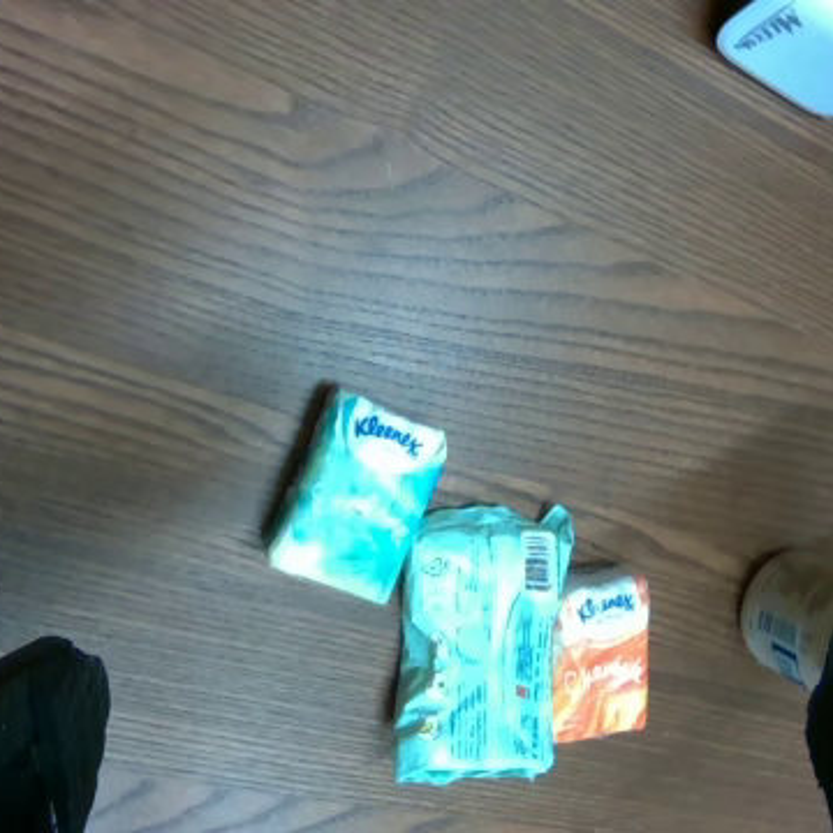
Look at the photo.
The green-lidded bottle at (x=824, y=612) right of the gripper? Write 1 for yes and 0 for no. 1
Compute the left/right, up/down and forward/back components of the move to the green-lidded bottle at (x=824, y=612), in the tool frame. right 7.0 inches, down 6.5 inches, forward 8.0 inches
